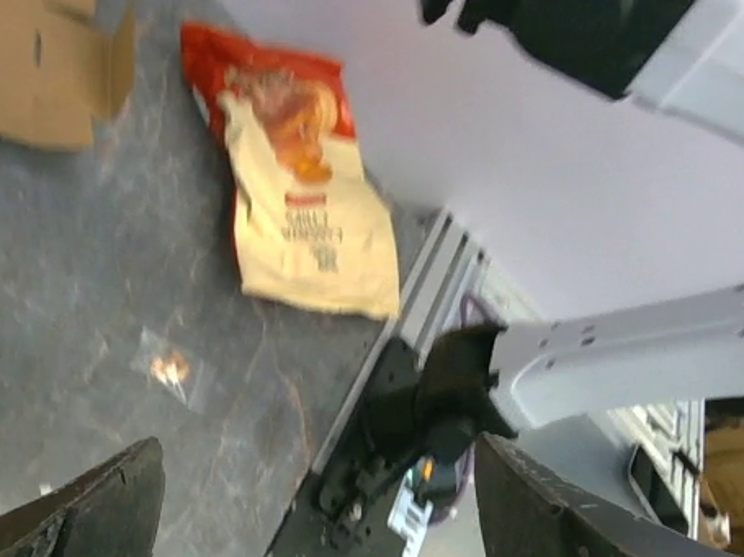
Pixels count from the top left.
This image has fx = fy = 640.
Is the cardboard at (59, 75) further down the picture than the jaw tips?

No.

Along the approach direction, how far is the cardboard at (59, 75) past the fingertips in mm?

394 mm.

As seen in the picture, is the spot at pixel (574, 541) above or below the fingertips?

Below.

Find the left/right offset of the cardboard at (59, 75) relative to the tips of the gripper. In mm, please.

193 mm to the left.

